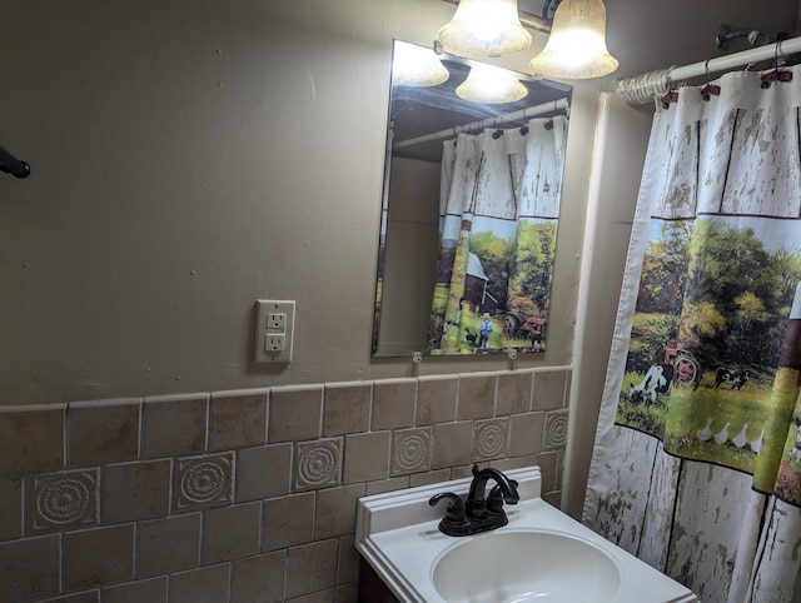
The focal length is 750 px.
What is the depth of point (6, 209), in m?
1.010
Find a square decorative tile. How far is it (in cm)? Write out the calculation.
Pixel: (63, 501)
Edges: (25, 513), (99, 488)
Size in pixels = √((99 − 25)² + (513 − 488)²) = 78 px
True size ≈ 11.0 cm
Depth = focal length × true size / size in pixels = 750 × 11.0 / 78 = 105.8 cm
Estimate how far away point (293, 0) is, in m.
1.146
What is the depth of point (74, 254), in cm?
104.7
